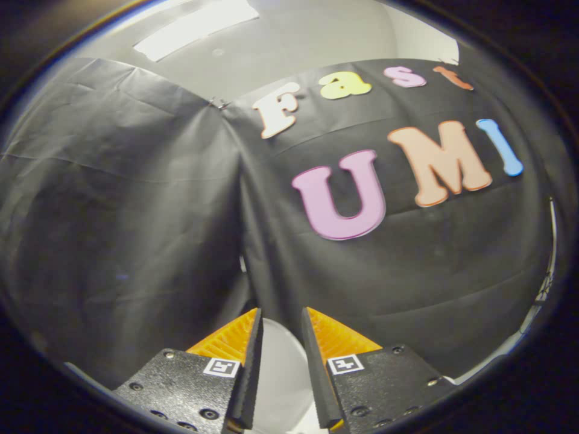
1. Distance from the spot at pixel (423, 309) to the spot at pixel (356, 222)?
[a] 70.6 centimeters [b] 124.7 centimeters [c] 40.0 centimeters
c
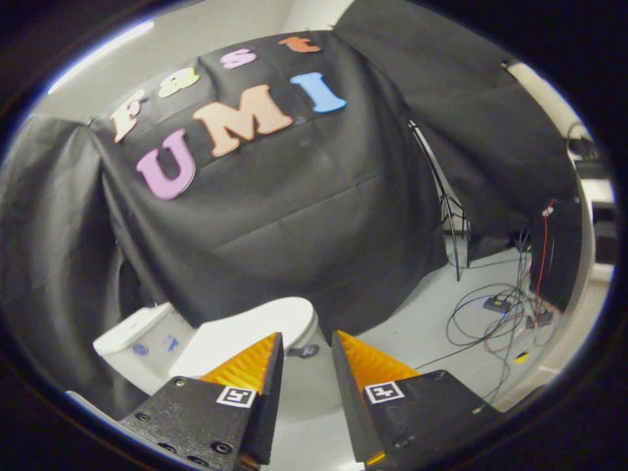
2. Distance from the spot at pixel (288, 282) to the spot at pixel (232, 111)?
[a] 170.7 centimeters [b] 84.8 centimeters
b
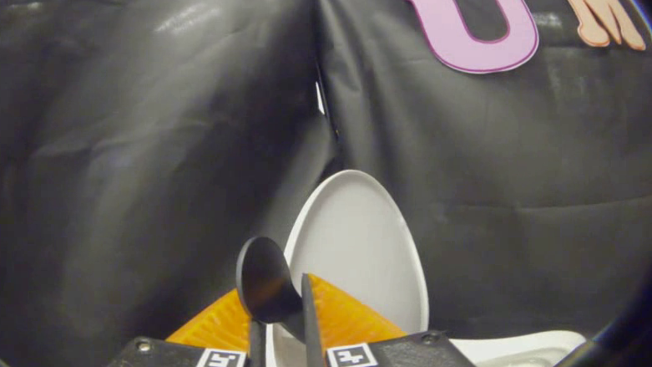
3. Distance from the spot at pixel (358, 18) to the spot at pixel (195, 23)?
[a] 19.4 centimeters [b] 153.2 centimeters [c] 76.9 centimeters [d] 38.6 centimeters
d
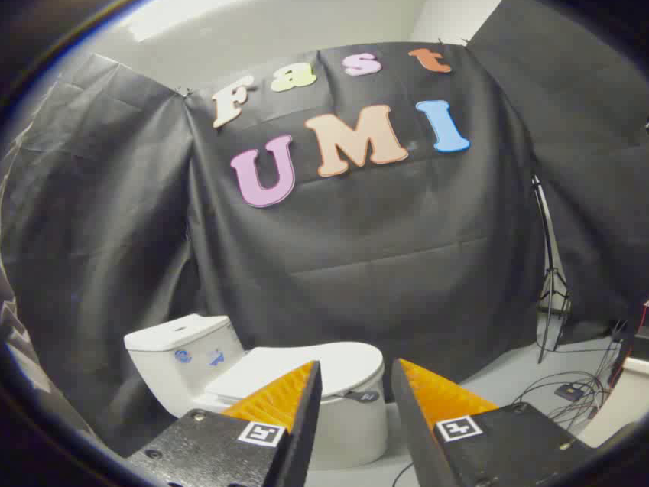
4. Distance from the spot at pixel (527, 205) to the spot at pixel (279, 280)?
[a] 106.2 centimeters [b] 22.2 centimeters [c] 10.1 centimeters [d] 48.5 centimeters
a
